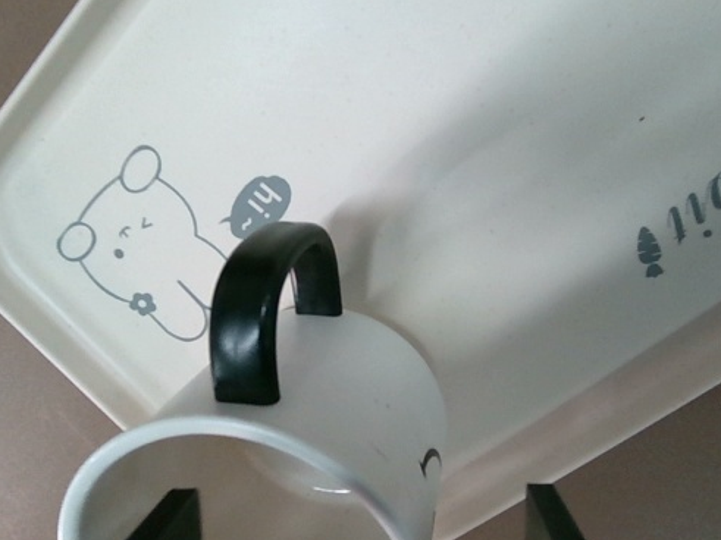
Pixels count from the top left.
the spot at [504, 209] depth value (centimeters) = 18.3
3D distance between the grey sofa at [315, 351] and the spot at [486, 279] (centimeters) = not in the image
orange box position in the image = not in view
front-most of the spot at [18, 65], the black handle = black handle
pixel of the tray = [516, 104]
